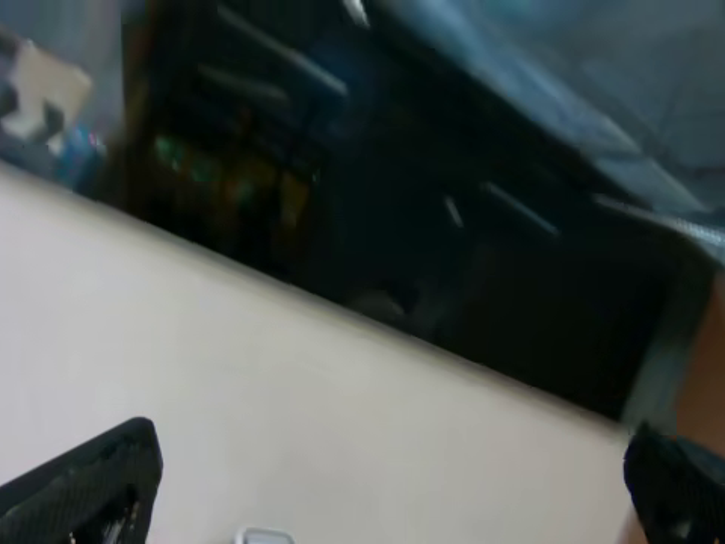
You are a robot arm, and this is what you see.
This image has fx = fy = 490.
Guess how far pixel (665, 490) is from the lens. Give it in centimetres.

7.9 cm

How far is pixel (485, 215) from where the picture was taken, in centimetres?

86.9 cm

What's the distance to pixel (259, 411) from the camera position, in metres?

0.660 m

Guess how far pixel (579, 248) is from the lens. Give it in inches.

38.1 in

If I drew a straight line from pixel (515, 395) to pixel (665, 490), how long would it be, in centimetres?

80.7 cm

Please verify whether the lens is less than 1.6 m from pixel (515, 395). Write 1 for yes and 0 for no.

1

